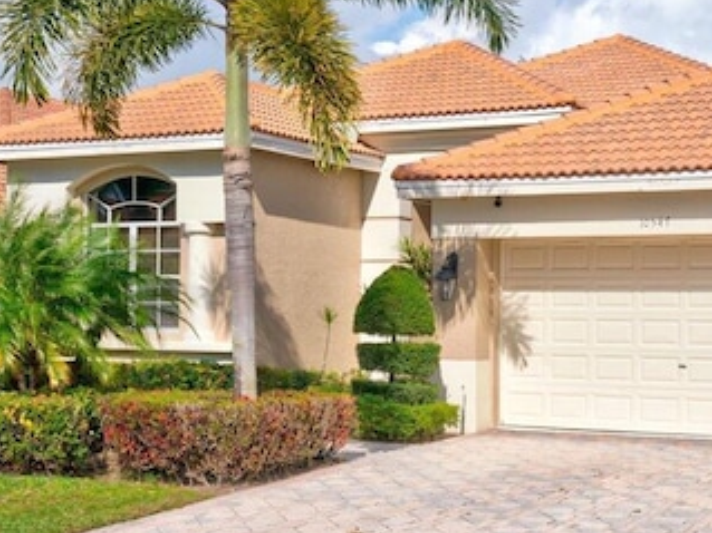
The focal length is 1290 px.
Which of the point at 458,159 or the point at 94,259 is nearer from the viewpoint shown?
the point at 94,259

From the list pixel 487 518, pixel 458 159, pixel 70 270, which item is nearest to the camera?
pixel 487 518

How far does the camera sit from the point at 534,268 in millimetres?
16509

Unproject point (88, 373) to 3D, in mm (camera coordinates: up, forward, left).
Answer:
(-1200, 14634, 2975)

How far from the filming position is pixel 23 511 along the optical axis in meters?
11.6

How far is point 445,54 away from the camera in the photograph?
70.1 ft

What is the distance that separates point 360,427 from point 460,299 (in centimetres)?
206

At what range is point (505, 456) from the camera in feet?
46.9

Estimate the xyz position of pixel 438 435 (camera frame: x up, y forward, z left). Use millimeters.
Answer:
(-2100, 15841, -1022)

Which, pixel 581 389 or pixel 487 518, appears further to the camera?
pixel 581 389

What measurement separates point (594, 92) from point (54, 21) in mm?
10174

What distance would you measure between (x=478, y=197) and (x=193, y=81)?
6.29 metres

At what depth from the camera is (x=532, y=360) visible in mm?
16479

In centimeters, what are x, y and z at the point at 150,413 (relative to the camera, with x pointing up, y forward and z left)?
(-146, 1288, 202)

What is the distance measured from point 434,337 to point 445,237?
1.30 metres

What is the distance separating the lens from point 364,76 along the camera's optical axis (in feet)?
69.8

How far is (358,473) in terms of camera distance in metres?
13.3

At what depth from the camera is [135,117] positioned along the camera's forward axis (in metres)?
19.5

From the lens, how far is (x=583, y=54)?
895 inches

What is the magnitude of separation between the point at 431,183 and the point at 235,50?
3.38m

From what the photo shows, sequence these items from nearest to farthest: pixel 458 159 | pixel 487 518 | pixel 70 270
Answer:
1. pixel 487 518
2. pixel 70 270
3. pixel 458 159

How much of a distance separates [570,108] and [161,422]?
27.3 ft

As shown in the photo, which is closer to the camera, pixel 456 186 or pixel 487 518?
pixel 487 518
